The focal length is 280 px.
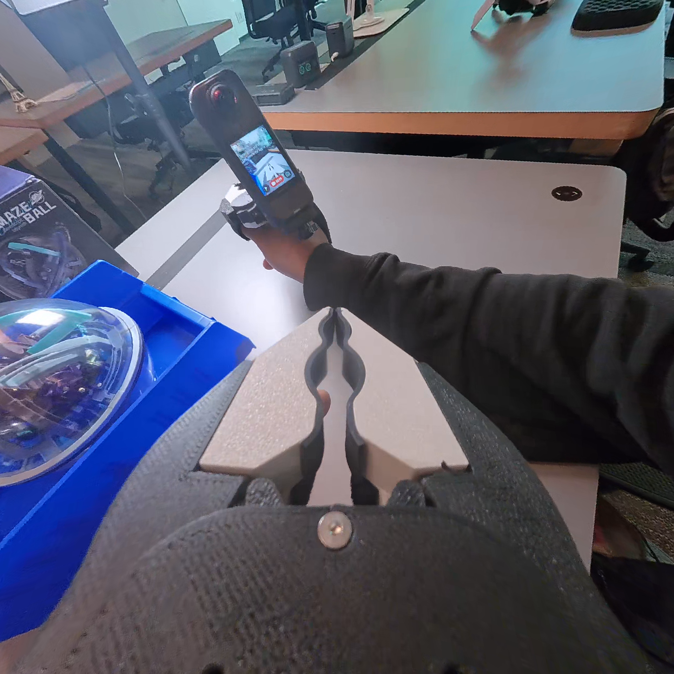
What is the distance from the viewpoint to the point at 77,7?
1717mm

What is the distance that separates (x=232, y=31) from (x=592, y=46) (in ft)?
20.13

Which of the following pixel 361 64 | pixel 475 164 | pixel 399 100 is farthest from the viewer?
pixel 361 64

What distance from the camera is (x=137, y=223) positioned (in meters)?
2.04

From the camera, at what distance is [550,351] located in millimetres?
215

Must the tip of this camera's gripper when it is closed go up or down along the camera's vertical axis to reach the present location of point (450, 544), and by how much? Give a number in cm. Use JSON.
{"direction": "down", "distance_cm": 5.0}

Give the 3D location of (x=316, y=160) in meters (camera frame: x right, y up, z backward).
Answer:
(-0.042, 0.361, -0.578)

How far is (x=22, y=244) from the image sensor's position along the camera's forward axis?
0.36 meters

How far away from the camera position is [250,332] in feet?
1.20

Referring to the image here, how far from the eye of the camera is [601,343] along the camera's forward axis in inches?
7.89

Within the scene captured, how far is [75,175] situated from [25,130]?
36.2cm

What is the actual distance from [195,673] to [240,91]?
0.30 meters

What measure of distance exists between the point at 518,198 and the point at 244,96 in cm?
38.1

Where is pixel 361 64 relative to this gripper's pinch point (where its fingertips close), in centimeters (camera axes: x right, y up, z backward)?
(5.6, 61.5, -50.1)

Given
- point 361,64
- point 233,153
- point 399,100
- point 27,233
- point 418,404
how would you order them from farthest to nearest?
point 361,64 > point 399,100 > point 27,233 > point 233,153 > point 418,404

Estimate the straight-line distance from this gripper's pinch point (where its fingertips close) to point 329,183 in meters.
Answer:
0.46

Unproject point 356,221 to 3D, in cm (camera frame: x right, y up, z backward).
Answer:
(3.0, 18.2, -44.6)

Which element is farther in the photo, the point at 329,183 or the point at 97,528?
the point at 329,183

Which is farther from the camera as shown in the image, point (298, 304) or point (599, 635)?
point (298, 304)

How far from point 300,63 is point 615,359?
0.79 metres

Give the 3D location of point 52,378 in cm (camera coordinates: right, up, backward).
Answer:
(-23.1, -3.4, -23.0)

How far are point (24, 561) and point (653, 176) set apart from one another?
1.21 metres

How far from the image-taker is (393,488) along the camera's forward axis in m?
0.07

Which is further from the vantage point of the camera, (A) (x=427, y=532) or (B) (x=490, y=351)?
(B) (x=490, y=351)

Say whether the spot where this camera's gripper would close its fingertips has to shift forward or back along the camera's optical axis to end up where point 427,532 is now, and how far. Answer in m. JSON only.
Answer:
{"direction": "back", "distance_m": 0.103}

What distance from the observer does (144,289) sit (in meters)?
0.37

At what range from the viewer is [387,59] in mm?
638
